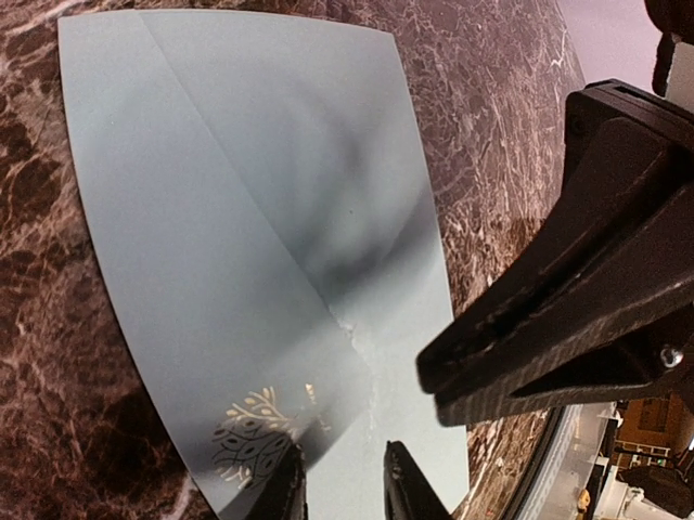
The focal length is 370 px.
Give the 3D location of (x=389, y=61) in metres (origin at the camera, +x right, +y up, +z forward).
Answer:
(0.019, 0.073, 0.122)

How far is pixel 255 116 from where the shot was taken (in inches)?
3.47

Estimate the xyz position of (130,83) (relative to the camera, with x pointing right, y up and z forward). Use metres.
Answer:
(-0.045, 0.039, 0.067)

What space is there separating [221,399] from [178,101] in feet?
0.231

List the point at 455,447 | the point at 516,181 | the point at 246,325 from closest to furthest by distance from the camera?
the point at 246,325
the point at 455,447
the point at 516,181

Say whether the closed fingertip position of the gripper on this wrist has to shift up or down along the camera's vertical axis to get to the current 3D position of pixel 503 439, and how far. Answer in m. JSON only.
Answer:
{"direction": "down", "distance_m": 0.055}

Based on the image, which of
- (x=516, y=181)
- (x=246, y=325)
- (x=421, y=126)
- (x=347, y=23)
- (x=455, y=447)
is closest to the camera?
(x=246, y=325)

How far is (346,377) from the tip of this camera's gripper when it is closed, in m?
0.025

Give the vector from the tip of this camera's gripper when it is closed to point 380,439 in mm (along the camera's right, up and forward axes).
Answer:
(12, -7, 25)

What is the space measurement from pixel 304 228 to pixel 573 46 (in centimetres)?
52.0

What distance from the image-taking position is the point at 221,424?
0.082m

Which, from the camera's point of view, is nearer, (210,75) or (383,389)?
(210,75)

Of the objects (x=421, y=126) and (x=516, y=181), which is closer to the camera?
(x=421, y=126)

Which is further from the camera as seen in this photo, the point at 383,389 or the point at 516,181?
the point at 516,181

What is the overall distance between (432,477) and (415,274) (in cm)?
9.3

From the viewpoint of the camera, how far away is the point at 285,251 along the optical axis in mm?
94

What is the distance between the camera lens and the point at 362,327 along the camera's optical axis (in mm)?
112

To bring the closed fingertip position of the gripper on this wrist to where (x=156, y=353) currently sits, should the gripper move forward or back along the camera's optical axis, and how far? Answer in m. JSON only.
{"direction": "back", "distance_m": 0.020}

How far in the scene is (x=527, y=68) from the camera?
22.7 centimetres

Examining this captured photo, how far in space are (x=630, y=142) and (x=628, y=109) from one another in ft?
0.054

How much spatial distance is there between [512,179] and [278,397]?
170 mm

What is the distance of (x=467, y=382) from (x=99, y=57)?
10.1 centimetres

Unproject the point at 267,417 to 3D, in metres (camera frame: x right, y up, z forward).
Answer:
(-0.018, -0.041, 0.090)

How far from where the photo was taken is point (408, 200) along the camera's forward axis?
12.7 centimetres

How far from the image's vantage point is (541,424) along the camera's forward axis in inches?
9.77

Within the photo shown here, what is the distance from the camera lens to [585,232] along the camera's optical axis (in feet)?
0.205

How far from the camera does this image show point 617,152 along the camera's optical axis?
0.065 metres
